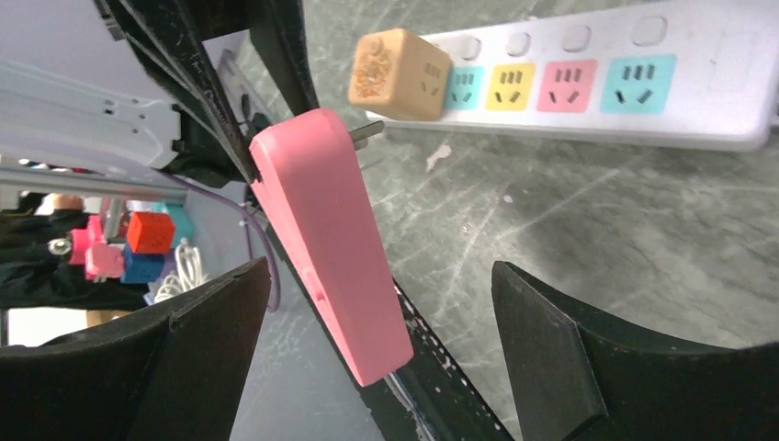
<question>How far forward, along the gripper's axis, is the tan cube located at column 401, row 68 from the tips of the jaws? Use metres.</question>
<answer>0.188m.</answer>
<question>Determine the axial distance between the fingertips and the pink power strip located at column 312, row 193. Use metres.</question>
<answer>0.016m.</answer>
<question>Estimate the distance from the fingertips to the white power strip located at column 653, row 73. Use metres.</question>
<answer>0.197m.</answer>
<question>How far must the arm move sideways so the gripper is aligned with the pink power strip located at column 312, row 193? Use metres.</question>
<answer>Left: 0.024m.</answer>
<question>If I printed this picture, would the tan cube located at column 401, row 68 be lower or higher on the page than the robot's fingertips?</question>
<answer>Higher.</answer>
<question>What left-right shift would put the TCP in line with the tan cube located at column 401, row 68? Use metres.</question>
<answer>Right: 0.009m.</answer>
